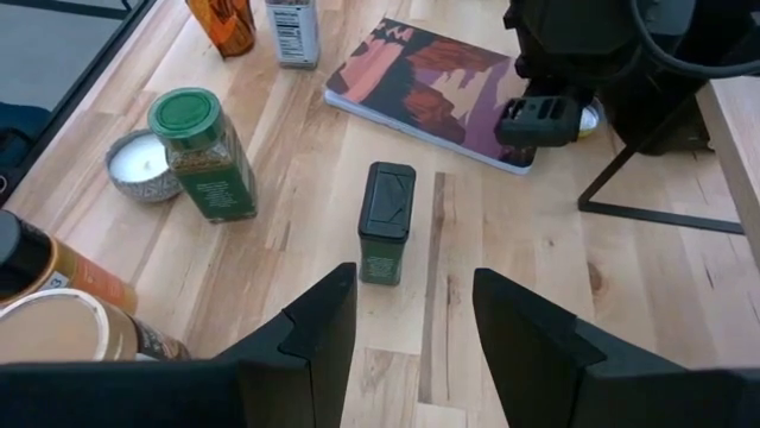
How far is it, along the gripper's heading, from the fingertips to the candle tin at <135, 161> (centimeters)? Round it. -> 22 cm.
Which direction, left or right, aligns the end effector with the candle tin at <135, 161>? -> Left.
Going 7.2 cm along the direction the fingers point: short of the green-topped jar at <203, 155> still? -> Yes.
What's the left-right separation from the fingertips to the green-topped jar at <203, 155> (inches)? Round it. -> Left: 5 in.
